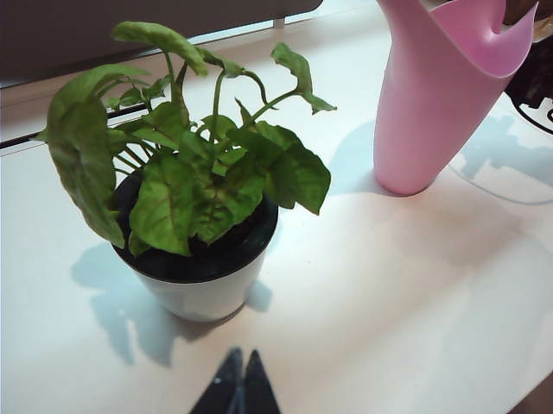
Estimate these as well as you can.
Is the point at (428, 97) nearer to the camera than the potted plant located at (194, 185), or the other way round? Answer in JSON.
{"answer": "potted plant located at (194, 185)"}
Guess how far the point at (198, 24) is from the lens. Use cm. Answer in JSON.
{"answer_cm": 68.5}
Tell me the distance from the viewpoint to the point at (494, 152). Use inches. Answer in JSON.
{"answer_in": 23.1}
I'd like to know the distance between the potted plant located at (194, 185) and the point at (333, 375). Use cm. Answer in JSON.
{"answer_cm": 23.8}
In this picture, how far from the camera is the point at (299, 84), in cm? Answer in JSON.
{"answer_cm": 27.2}
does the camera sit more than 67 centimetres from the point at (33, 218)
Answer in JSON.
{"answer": false}
